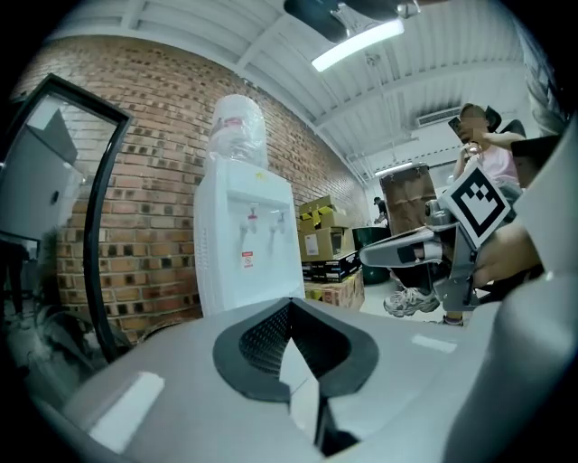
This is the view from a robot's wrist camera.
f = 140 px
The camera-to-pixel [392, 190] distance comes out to 0.918 metres.
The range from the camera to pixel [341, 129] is 2.456 metres.
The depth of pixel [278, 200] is 0.449 metres.
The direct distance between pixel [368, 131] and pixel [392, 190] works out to 2.731 metres.
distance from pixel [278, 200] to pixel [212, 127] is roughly 0.451 metres
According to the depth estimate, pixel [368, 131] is 2.482 metres from the camera.
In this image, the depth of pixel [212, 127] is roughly 0.455 metres.
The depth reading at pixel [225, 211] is 0.306 metres.
